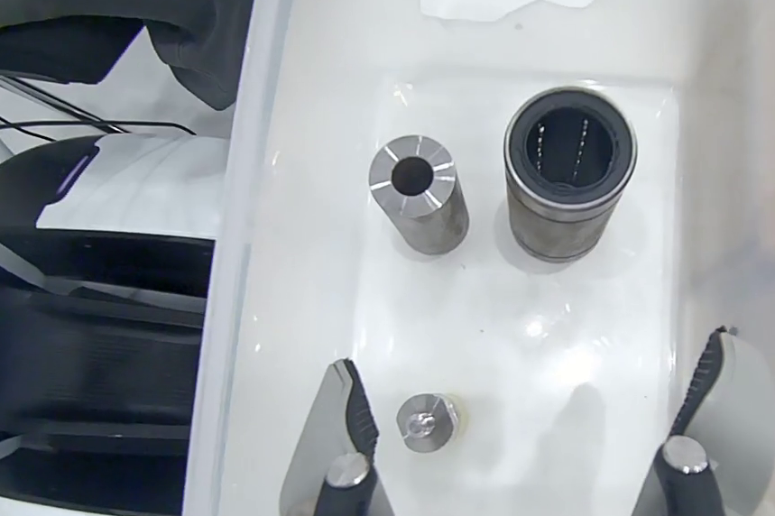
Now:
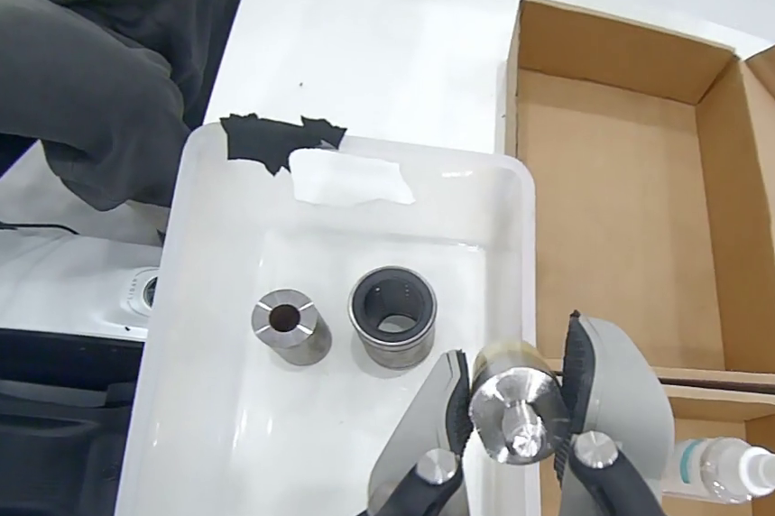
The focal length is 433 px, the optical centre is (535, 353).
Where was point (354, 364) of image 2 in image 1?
[497, 254]
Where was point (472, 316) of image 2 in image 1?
[658, 189]
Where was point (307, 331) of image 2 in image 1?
[440, 199]
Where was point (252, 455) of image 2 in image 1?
[375, 368]
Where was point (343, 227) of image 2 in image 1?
[481, 64]
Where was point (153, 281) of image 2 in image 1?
hidden
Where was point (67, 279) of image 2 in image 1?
[188, 180]
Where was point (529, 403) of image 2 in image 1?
moved
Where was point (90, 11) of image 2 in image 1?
out of view
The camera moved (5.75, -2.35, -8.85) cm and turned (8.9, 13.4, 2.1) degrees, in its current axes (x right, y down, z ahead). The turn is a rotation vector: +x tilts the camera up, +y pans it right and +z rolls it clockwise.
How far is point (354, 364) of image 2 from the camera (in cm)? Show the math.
In image 1: (497, 254)
Lens distortion: small
With the camera's turn undone = (497, 254) rotated by (-8.9, -13.4, -2.1) degrees = (390, 323)
Disparity in y = 323 - 364 = -41 px
Pixels from centre = 323 - 353 = -30 px
Depth = (focal length · move down - pixels from centre · move ahead) / disparity = (433 · (-2.35) - (-30) · (-8.85)) / (-41) = (-1017.55 - 265.5) / (-41) = -1283.05 / (-41) = 31.3 cm
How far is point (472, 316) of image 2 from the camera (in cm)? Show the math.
In image 1: (658, 189)
Lens distortion: small
With the camera's turn undone = (658, 189) rotated by (-8.9, -13.4, -2.1) degrees = (546, 264)
Disparity in x = 546 - 472 = 74 px
Pixels from centre = 546 - 535 = 11 px
Depth = (focal length · move right - pixels from centre · move ahead) / disparity = (433 · 5.75 - 11 · (-8.85)) / 74 = (2489.75 - (-97.35)) / 74 = 2587.1 / 74 = 35.0 cm
